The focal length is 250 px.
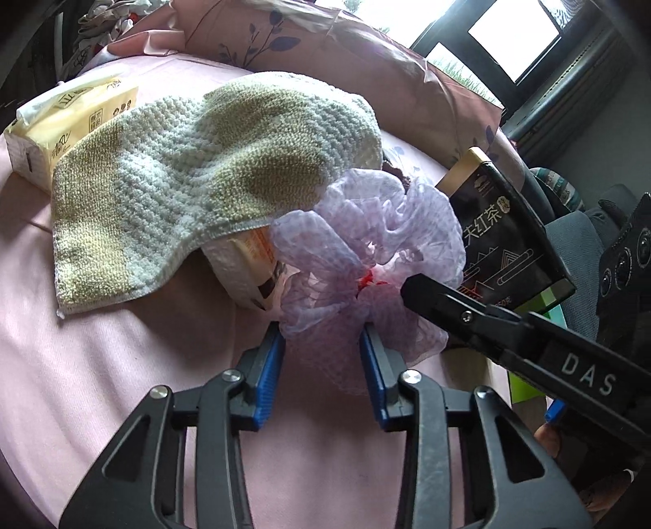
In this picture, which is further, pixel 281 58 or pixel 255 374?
pixel 281 58

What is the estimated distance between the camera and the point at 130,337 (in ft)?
0.298

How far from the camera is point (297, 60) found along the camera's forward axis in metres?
0.369

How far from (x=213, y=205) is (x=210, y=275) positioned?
0.174 feet

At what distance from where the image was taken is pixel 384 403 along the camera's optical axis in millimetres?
67

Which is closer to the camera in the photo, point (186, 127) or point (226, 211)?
point (226, 211)

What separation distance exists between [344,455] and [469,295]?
14.4 cm

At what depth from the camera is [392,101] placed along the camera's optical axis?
437 mm

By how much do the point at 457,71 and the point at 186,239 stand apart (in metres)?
1.474

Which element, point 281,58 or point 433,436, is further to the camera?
point 281,58

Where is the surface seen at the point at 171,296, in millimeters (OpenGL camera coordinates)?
(-82, -16, -114)

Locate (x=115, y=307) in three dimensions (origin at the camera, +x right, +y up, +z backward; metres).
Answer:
(-0.109, -0.021, -0.093)

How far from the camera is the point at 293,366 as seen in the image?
12.7 cm

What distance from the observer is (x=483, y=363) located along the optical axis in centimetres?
20.5

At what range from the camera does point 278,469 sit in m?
0.091

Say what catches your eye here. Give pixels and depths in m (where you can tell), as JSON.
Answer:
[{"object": "purple mesh bath pouf", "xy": [366, 244]}, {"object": "white pack", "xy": [244, 269], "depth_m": 0.106}, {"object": "yellow tissue pack", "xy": [69, 122]}, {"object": "pink bed sheet", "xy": [102, 366]}]

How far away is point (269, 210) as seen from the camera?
0.350ft

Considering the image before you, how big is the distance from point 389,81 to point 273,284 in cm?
52.0
